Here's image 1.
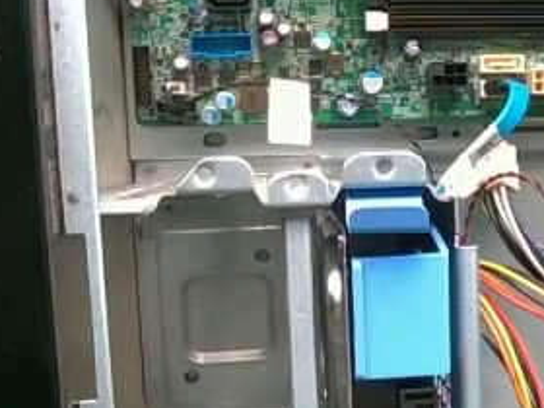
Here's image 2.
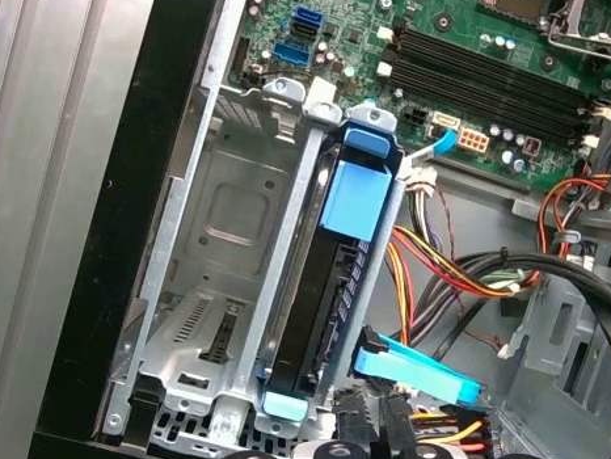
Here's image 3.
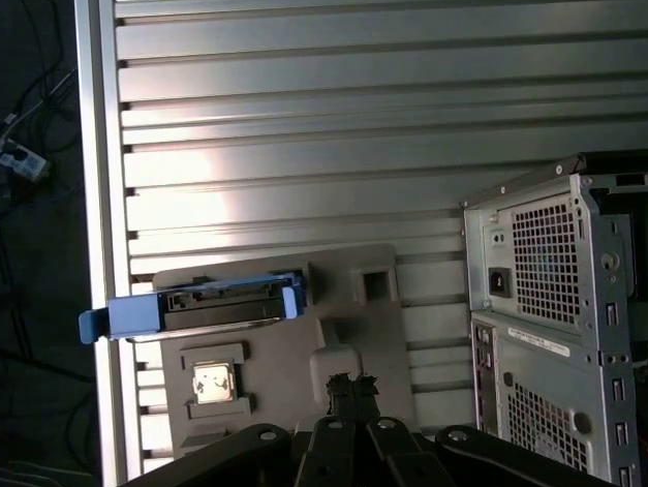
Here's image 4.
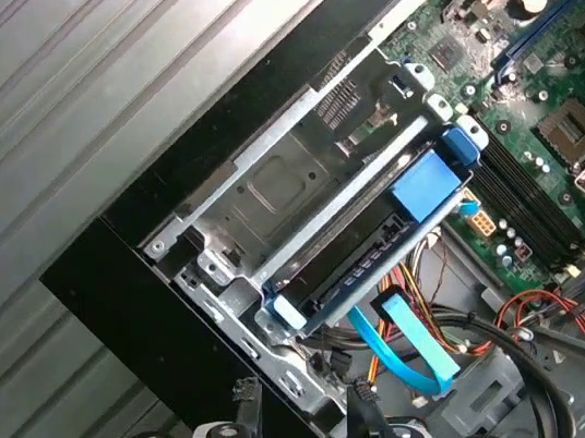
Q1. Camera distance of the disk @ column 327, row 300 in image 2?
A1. 20.7 centimeters

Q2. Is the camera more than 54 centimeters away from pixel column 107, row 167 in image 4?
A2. no

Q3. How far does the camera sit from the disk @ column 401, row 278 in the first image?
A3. 16.4 centimeters

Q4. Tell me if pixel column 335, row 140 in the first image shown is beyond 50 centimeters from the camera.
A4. no

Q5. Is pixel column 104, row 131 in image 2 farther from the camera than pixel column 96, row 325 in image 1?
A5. yes

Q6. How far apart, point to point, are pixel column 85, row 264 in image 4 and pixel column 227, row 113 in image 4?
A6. 8.1 centimeters

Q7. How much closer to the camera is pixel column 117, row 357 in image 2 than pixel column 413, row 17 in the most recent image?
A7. 15.5 centimeters

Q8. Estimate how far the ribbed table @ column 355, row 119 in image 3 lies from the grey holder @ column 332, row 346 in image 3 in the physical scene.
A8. 22.7 centimeters

